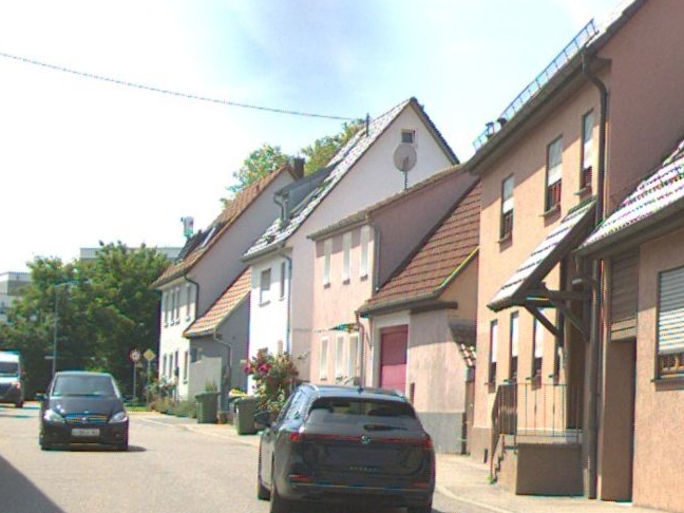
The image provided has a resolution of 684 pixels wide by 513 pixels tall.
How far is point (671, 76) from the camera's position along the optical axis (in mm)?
24598

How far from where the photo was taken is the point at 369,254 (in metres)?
47.1

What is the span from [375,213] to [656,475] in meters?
25.8

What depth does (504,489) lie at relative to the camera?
84.9 feet

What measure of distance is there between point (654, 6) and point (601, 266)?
12.1ft

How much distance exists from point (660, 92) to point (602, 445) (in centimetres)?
498

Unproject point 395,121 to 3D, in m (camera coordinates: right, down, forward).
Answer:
(1.79, -4.26, 57.64)

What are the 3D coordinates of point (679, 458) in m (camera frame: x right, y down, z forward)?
(4.05, 2.32, 20.29)

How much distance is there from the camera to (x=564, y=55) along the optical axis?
88.5 ft

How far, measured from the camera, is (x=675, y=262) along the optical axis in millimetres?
20924

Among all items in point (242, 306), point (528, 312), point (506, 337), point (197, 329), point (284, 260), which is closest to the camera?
point (528, 312)

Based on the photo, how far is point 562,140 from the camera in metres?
27.9

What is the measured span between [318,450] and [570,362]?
29.0 feet

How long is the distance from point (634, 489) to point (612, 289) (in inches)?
123

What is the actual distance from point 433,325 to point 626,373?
1757 cm

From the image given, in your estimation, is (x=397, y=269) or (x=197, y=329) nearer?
(x=397, y=269)

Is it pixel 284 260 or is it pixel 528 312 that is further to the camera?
pixel 284 260

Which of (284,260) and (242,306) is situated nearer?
(284,260)

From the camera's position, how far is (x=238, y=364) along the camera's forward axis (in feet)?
225

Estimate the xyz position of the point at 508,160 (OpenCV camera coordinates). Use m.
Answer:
(3.21, -1.77, 33.22)

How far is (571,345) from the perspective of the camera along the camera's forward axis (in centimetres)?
2617

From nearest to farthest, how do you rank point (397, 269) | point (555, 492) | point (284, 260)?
1. point (555, 492)
2. point (397, 269)
3. point (284, 260)

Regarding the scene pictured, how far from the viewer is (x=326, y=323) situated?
169 feet
